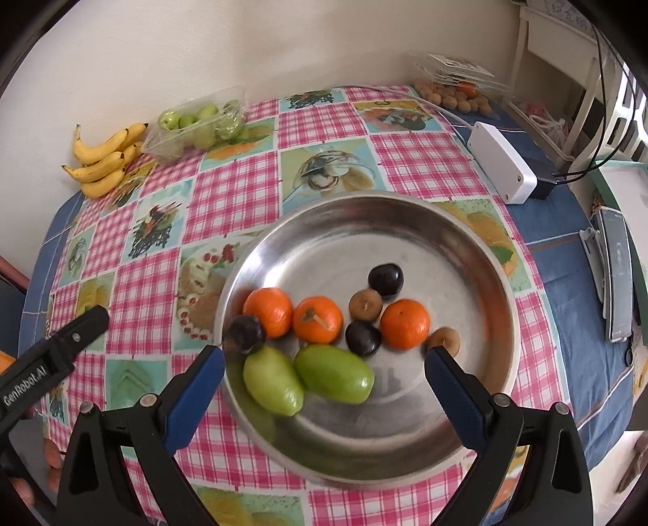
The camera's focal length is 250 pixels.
[INFO] relative depth pixel (295, 422) wrt pixel (473, 397): 10cm
[INFO] pixel (276, 421) distance from viewpoint: 16cm
[INFO] pixel (174, 127) observed depth: 34cm
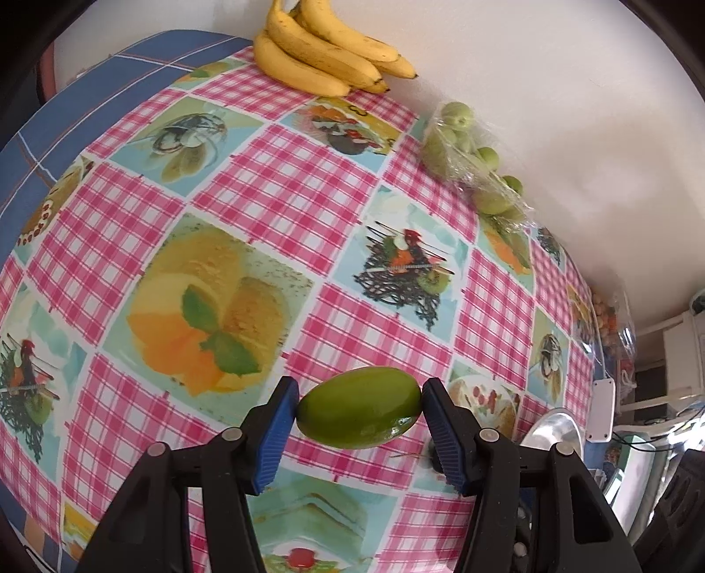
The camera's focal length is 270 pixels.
[INFO] pixel (445, 379) distance from viewpoint: 21cm
[INFO] pixel (366, 513) observed depth: 16cm
